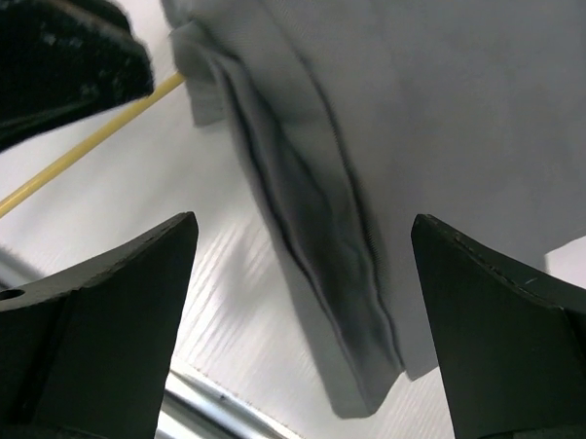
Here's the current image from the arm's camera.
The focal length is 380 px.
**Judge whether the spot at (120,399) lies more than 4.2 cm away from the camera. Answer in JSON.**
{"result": true}

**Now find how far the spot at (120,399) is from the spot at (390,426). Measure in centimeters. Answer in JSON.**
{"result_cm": 22.6}

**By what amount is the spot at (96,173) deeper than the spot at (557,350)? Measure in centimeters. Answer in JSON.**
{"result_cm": 22.7}

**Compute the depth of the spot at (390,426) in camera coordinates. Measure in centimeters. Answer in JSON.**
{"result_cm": 26.3}

